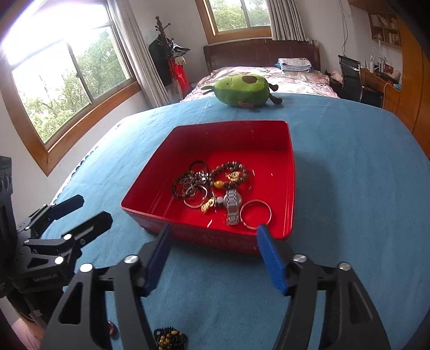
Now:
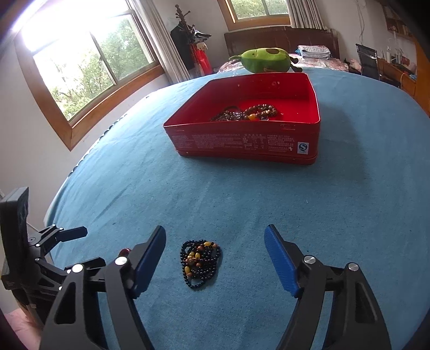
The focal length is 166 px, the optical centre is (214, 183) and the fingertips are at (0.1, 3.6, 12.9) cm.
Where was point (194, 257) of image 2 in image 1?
[165, 342]
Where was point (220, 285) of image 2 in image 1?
out of view
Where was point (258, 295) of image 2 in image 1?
out of view
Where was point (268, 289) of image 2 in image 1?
out of view
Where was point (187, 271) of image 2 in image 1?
out of view
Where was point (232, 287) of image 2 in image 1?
out of view
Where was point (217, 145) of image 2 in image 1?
[179, 225]
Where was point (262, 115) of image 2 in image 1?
[229, 185]
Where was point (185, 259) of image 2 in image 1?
[158, 341]
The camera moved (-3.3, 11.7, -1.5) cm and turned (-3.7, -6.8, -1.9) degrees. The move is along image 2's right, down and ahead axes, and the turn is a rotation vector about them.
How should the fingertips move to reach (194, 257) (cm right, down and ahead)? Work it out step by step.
In image 1: (165, 342)
Lens distortion: too large to triangulate
Estimated depth ≈ 17.1 cm
Right of the camera ≈ -2.2 cm
Down from the camera ≈ 8.2 cm
Offset = (right, down, depth) - fingertips = (-2.2, 8.2, 17.1) - (0.1, 3.6, 12.9) = (-2.3, 4.6, 4.2) cm
Between the fingers? no
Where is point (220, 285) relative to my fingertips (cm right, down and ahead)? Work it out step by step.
In image 1: out of view, so can't triangulate
Estimated depth ≈ 15.0 cm
Right of the camera ≈ 0.7 cm
Down from the camera ≈ 10.6 cm
Offset = (right, down, depth) - fingertips = (0.7, 10.6, 15.0) - (0.1, 3.6, 12.9) = (0.6, 7.0, 2.1) cm
Between the fingers? no
